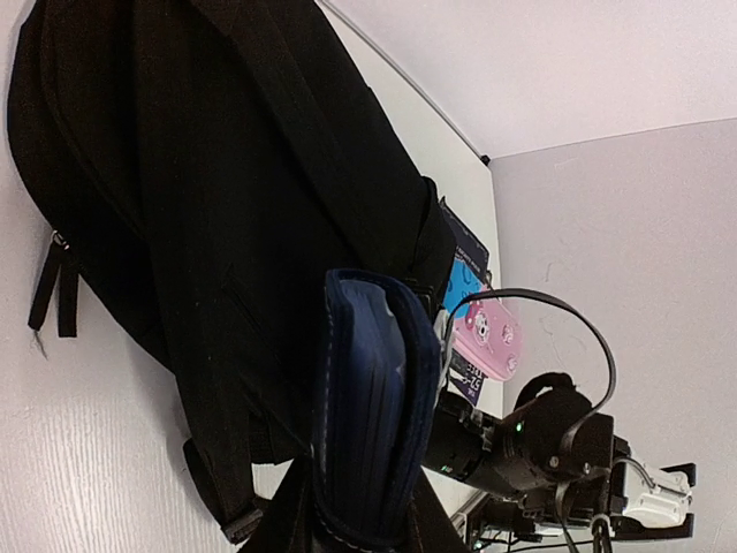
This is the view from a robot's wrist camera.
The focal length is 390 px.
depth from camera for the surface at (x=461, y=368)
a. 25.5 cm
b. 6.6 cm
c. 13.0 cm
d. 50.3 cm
d.
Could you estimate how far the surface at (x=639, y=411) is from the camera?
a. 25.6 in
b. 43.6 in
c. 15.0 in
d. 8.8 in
a.
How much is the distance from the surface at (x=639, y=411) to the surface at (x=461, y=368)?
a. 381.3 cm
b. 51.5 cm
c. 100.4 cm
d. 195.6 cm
b.
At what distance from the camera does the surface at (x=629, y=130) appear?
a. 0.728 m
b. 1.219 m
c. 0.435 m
a.
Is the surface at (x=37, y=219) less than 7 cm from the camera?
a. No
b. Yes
a.
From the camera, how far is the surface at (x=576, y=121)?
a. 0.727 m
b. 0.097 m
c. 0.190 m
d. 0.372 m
a.
